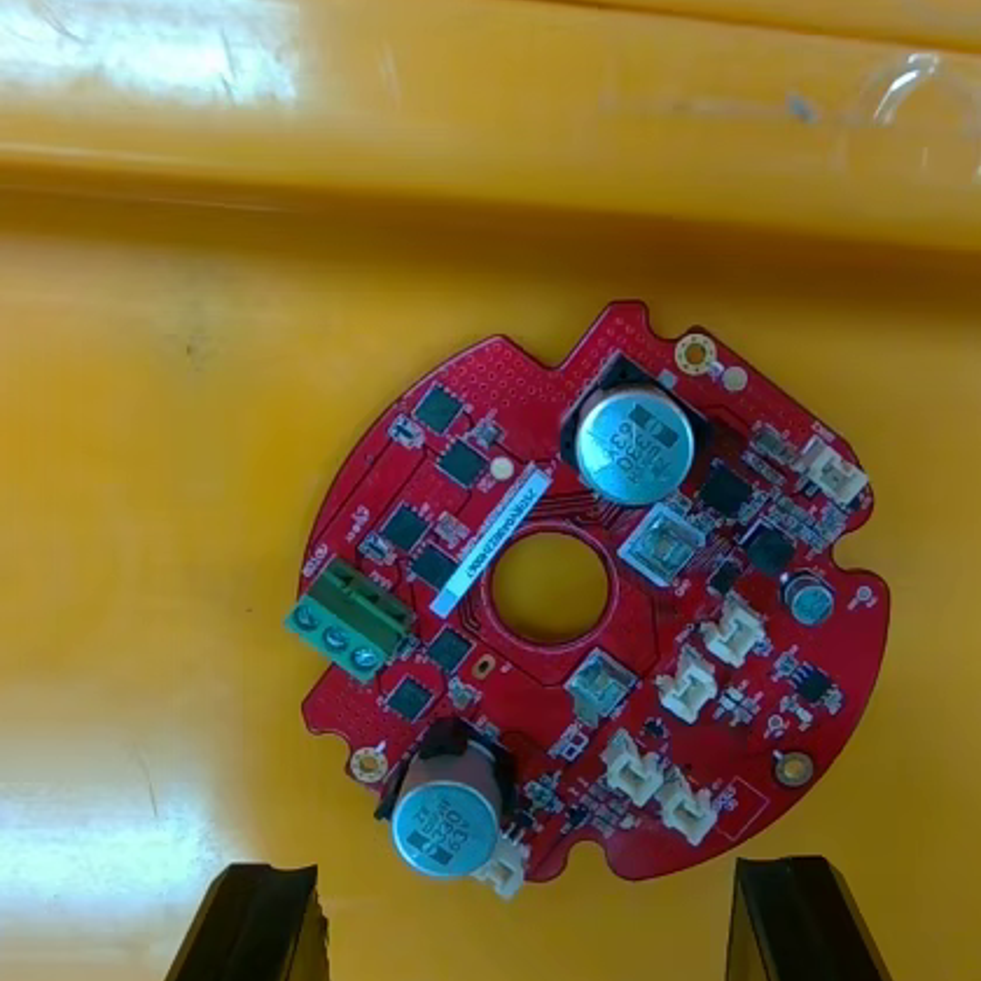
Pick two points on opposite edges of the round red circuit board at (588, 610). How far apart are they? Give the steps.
Real span: about 7.4 cm
Edge pixels: (483, 741), (772, 384)
Apparent span = sqrt((772 - 483)^2 + (741 - 384)^2) = 459 px
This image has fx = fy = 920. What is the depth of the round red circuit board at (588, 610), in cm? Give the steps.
Depth = focal length * real span / apparent span = 920 * 7.4 / 459 = 14.8 cm
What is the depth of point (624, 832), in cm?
15.9
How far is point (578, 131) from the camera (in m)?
0.072
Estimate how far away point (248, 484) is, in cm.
14.2
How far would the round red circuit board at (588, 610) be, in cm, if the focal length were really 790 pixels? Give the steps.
Depth = focal length * real span / apparent span = 790 * 7.4 / 459 = 12.7 cm
